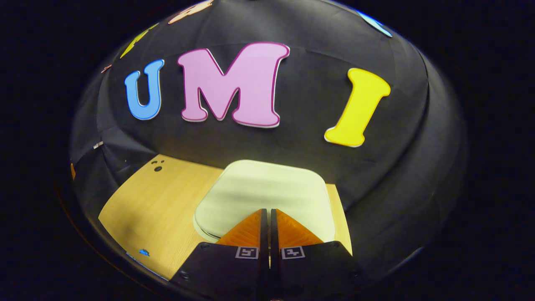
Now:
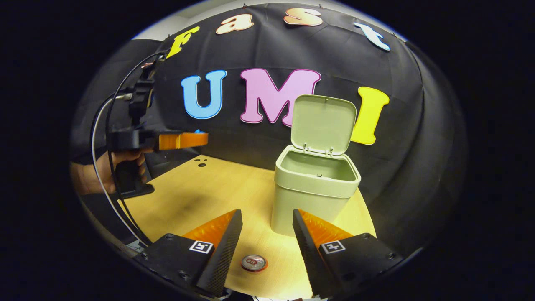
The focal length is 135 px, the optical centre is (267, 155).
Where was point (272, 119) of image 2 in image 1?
[219, 115]
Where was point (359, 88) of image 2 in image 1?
[350, 71]
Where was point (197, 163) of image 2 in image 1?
[154, 167]
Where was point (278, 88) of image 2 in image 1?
[224, 72]
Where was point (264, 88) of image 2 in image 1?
[205, 74]
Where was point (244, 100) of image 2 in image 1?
[183, 93]
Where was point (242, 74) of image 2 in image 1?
[179, 60]
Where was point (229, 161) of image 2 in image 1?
[186, 162]
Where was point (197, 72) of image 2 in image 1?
[139, 67]
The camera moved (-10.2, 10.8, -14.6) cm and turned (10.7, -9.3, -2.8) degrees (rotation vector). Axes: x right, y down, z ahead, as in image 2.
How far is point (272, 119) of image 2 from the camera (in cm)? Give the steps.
Same point in image 1: (219, 115)
Lens distortion: too large to triangulate
Depth: about 58.3 cm
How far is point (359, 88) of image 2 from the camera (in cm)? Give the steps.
Same point in image 1: (350, 71)
Lens distortion: too large to triangulate
Depth: about 39.1 cm
